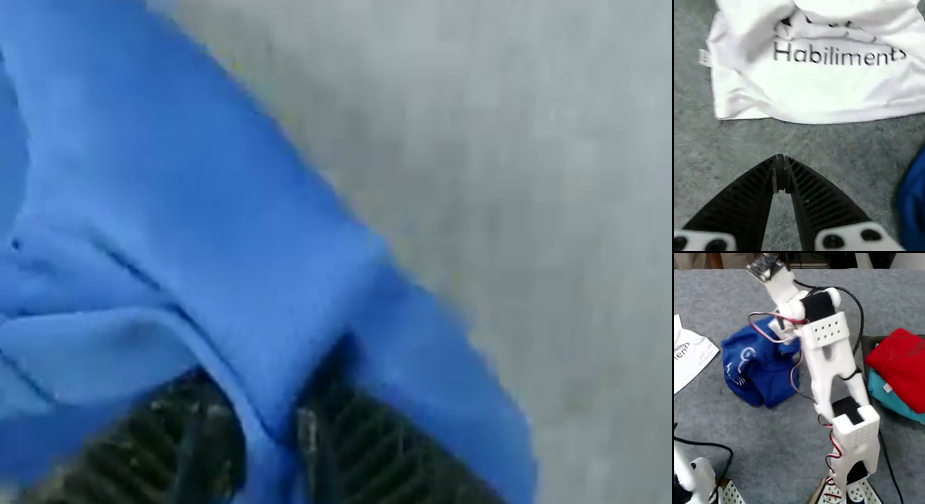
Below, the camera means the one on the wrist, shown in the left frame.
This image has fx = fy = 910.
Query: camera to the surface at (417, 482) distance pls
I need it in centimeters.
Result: Around 10.7 cm
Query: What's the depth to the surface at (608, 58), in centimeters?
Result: Around 28.8 cm
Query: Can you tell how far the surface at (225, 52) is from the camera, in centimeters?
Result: Around 27.3 cm
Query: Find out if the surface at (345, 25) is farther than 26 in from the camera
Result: No
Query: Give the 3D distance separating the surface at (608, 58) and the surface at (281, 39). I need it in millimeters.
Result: Around 103 mm
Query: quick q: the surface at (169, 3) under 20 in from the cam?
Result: Yes
